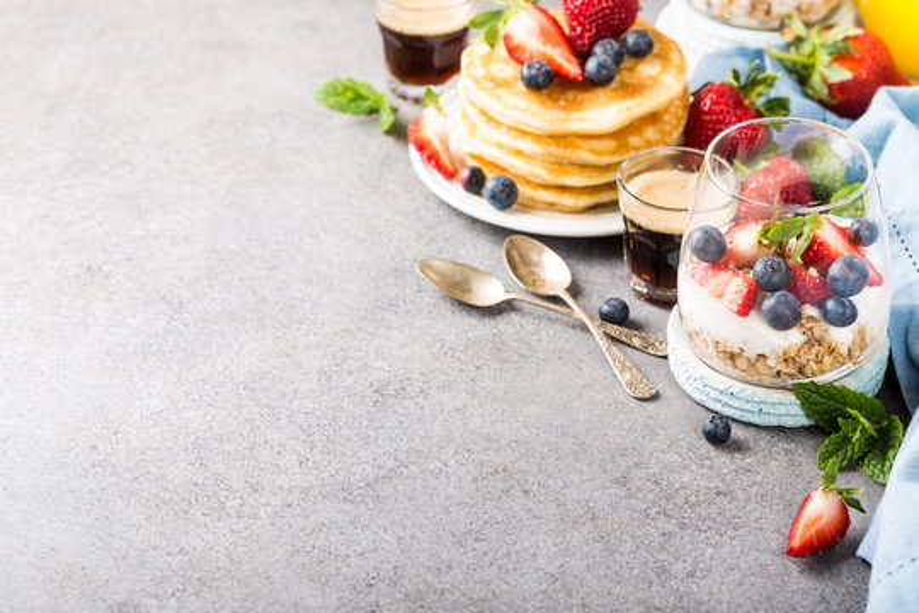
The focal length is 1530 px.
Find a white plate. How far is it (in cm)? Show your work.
Location: (514, 213)
Endpoints: (409, 152), (620, 234)
Size in the image = sqrt((620 - 409)^2 + (234 - 152)^2) = 226 px
Real size ≈ 9.9 cm
Depth = focal length * real size / size in the image = 1530 * 9.9 / 226 = 67.0 cm
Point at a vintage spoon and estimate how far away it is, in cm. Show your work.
Location: (496, 293)
Endpoints: (416, 266), (666, 348)
Size in the image = sqrt((666 - 416)^2 + (348 - 266)^2) = 263 px
Real size ≈ 11.1 cm
Depth = focal length * real size / size in the image = 1530 * 11.1 / 263 = 64.6 cm
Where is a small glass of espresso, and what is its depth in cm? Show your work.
Location: (656, 217)
Endpoints: (649, 300), (664, 147)
Size in the image = sqrt((664 - 649)^2 + (300 - 147)^2) = 154 px
Real size ≈ 6.4 cm
Depth = focal length * real size / size in the image = 1530 * 6.4 / 154 = 63.6 cm
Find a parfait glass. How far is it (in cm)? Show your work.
Location: (787, 254)
Endpoints: (783, 383), (787, 118)
Size in the image = sqrt((787 - 783)^2 + (383 - 118)^2) = 265 px
Real size ≈ 9.9 cm
Depth = focal length * real size / size in the image = 1530 * 9.9 / 265 = 57.2 cm
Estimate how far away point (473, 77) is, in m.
0.678
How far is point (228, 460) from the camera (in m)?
0.578
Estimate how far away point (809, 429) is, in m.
0.582
